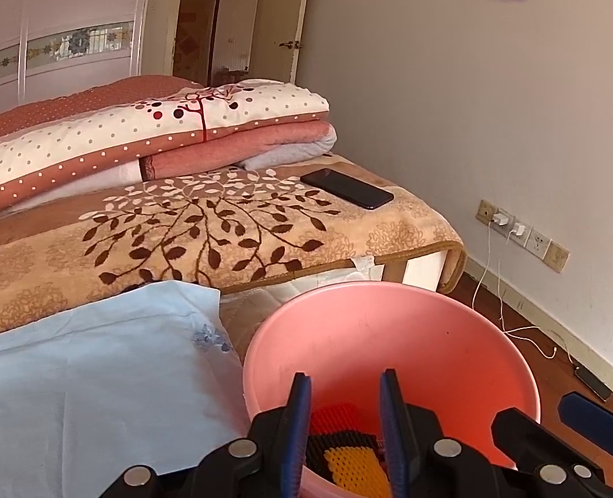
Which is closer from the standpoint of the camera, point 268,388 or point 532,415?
point 532,415

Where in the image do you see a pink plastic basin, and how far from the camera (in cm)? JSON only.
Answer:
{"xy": [400, 293], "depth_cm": 32.5}

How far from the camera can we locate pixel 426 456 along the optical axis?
2.75 inches

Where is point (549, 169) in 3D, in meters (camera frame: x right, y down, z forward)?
(0.832, -0.306, 0.998)

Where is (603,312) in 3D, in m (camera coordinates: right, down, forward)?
(0.991, 0.182, 0.858)

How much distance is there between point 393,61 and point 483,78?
559 millimetres

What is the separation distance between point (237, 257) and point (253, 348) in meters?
0.192

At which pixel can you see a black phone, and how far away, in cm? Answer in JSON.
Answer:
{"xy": [345, 189], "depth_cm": 57.2}

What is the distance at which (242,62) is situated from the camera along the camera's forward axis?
3158mm

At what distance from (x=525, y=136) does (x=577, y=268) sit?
51.1cm

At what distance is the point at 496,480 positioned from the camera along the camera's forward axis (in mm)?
55

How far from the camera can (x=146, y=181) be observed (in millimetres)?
562

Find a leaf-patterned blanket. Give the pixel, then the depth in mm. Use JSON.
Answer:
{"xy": [206, 240], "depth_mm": 420}

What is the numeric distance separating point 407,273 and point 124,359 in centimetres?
42.9

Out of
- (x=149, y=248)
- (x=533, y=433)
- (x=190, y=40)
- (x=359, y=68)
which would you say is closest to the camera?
(x=533, y=433)

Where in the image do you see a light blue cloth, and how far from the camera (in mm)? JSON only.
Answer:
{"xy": [56, 401], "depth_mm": 211}

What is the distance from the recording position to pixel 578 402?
0.404 ft

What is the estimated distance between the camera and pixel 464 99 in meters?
1.269

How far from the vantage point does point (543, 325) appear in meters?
1.051

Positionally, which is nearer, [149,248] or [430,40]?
[149,248]

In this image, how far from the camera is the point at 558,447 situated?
80 millimetres
